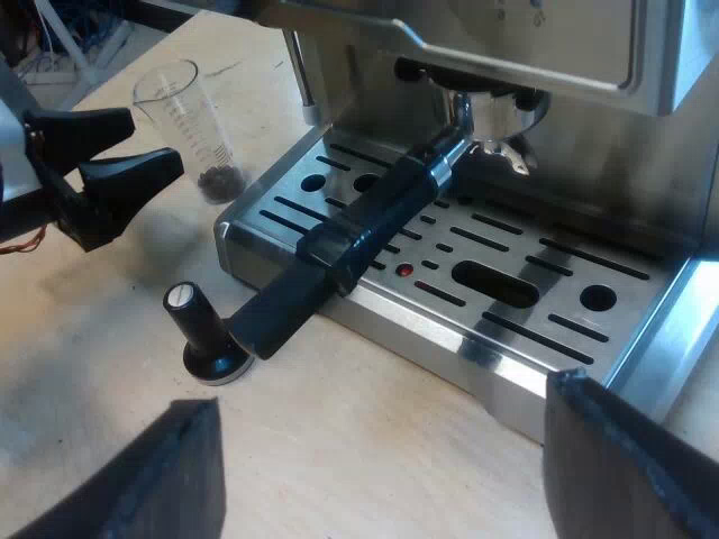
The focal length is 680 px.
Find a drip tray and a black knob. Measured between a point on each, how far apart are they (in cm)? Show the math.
Drip tray: pixel (485, 292), depth ≈ 41.9 cm
Black knob: pixel (214, 358), depth ≈ 47.2 cm
Gap in the image plane ≈ 18.4 cm
Depth gap = 47.2 - 41.9 = 5.3 cm
Straight-line distance = √(gap in the image plane² + depth gap²) = √(18.4² + 5.3²) = 19.1 cm
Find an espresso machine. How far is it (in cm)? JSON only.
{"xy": [498, 195], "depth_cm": 45.9}
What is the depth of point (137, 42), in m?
2.582
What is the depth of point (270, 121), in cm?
67.1
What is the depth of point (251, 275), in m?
0.503
